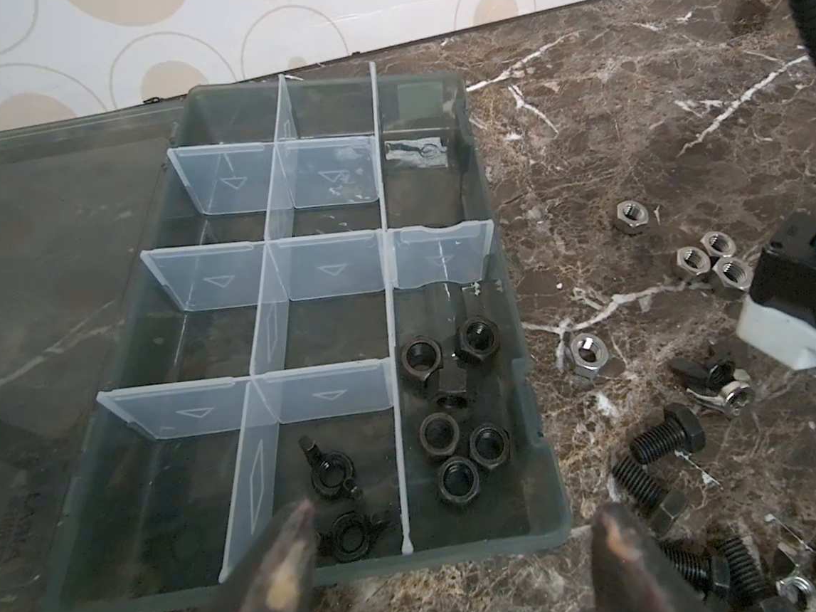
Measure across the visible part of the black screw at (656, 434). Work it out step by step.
Physical size ≈ 3.5 cm
Edge pixels: (631, 441), (700, 423)
Apparent size = √((700 − 631)² + (441 − 423)²) = 71 px
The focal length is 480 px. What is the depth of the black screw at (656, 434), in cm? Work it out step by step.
Depth = focal length × physical size / apparent size = 480 × 3.5 / 71 = 23.7 cm
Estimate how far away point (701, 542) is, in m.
0.232
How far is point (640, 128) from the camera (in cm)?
41.0
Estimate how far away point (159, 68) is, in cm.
42.8
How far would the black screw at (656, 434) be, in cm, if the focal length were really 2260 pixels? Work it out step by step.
Depth = focal length × physical size / apparent size = 2260 × 3.5 / 71 = 111.4 cm
